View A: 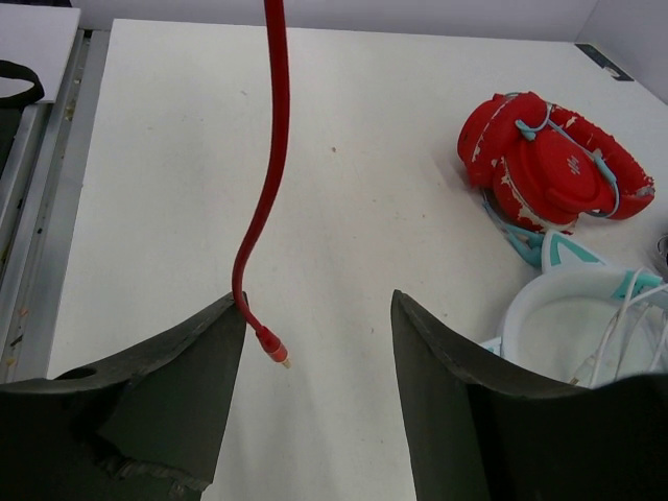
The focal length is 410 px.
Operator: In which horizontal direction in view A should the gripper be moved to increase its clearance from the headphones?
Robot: left
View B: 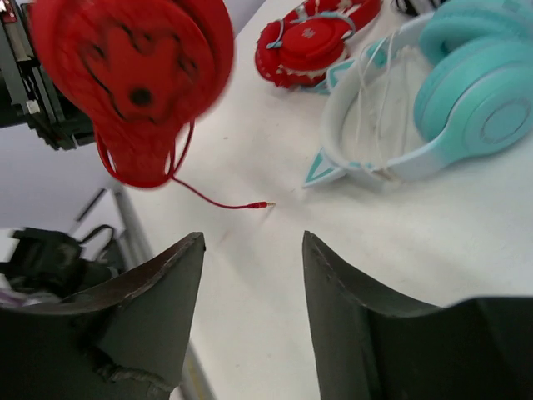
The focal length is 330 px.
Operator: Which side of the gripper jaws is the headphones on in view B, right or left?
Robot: right
